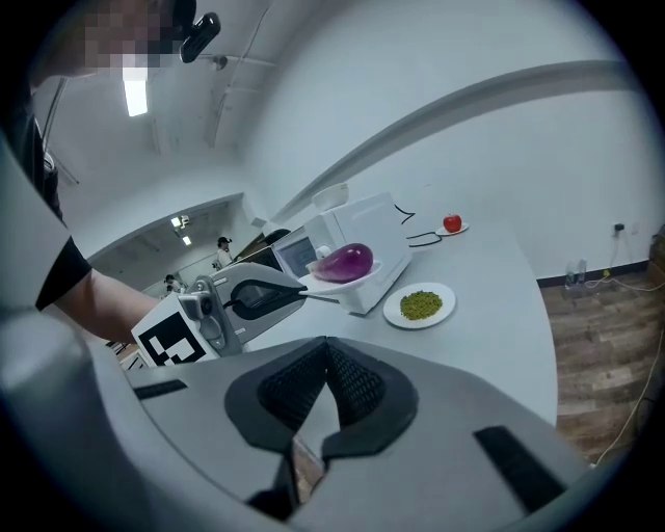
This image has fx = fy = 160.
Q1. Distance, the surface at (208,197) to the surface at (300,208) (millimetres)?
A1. 1524 mm

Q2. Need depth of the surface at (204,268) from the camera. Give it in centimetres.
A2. 484.2 cm

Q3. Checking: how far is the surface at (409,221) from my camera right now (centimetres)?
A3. 124.8 cm

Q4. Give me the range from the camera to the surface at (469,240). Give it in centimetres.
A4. 45.5 cm

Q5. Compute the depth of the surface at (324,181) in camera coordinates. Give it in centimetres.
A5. 162.9 cm

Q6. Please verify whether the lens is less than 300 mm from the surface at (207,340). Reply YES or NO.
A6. YES

